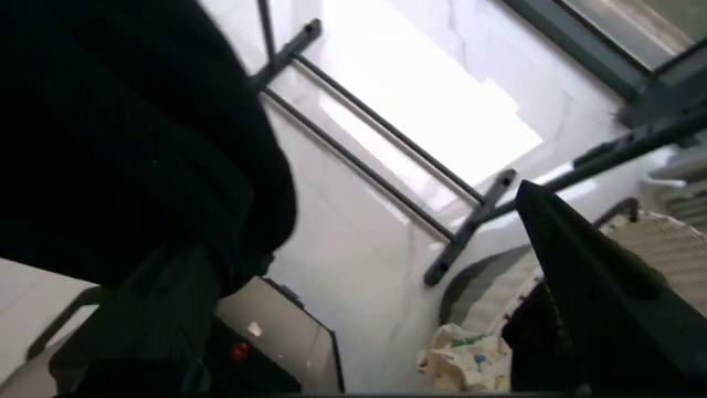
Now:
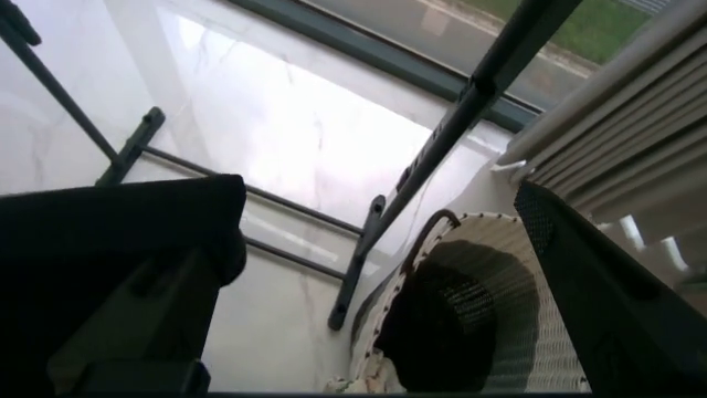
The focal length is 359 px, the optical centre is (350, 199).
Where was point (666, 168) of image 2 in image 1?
out of view
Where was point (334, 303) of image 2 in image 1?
[435, 259]
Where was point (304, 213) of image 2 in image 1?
[431, 164]
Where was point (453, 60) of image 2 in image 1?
[639, 46]
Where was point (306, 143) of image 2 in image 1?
[450, 94]
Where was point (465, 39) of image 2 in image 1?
[669, 23]
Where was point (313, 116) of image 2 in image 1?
[464, 69]
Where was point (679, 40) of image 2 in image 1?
out of view
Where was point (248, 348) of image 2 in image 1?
[344, 272]
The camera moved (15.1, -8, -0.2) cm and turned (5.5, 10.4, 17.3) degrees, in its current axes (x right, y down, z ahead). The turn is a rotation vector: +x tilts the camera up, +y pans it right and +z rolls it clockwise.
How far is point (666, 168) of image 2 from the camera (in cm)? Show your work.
Match in image 1: out of view, so can't triangulate
Depth by eye ~ 96.4 cm
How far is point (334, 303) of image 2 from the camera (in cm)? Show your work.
Match in image 1: (435, 259)
Lens distortion: small
With the camera's turn undone = (435, 259) rotated by (-5.5, -10.4, -17.3) degrees = (389, 274)
Shift in x = 389 - 334 = 55 px
Pixels from centre = 389 - 350 = 39 px
Depth = (focal length * move right - pixels from centre * move ahead) / shift = (359 * 15.1 - 39 * (-0.2)) / 55 = (5420.9 - (-7.8)) / 55 = 5428.7 / 55 = 98.7 cm
